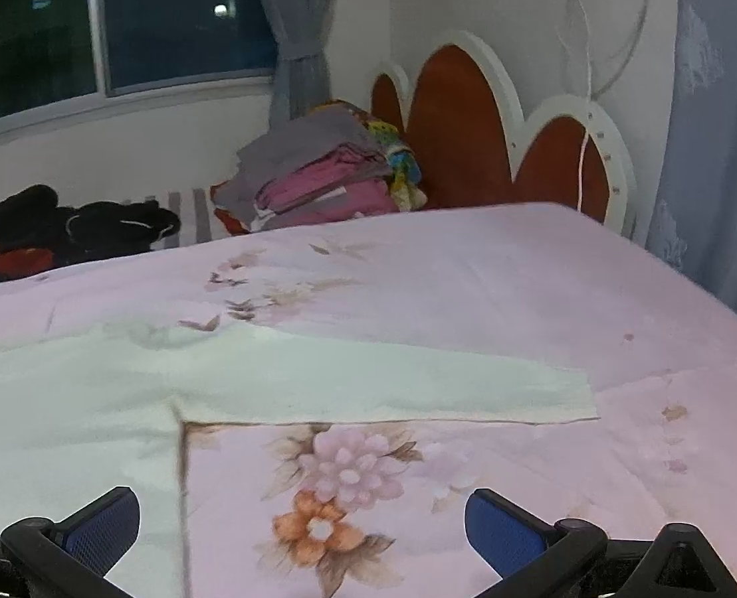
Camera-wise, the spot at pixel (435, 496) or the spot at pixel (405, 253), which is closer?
spot at pixel (435, 496)
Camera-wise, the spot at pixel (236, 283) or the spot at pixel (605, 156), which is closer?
spot at pixel (236, 283)
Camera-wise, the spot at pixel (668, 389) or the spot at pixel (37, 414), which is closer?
spot at pixel (37, 414)
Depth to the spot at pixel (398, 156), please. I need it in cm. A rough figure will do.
158
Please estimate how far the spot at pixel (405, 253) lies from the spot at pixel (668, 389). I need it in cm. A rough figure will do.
40
